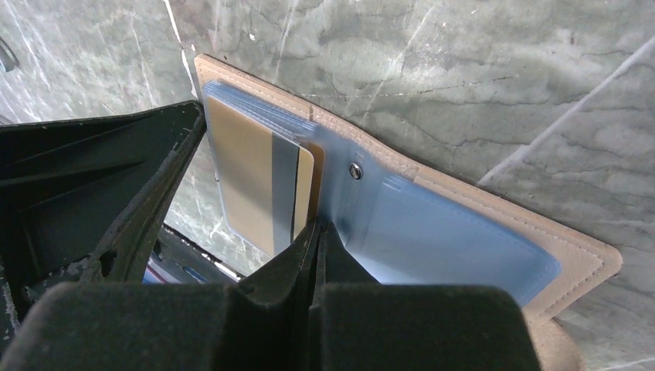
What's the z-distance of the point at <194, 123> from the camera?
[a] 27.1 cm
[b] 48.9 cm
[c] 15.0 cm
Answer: [c] 15.0 cm
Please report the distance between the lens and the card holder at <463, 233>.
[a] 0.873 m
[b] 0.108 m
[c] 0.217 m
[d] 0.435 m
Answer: [b] 0.108 m
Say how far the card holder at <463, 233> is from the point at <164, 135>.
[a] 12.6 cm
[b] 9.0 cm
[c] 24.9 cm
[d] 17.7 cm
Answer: [a] 12.6 cm
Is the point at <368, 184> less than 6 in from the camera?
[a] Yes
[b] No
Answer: [a] Yes
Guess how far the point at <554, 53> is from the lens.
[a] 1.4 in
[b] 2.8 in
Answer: [b] 2.8 in
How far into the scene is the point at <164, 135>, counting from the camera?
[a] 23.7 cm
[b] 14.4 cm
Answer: [b] 14.4 cm
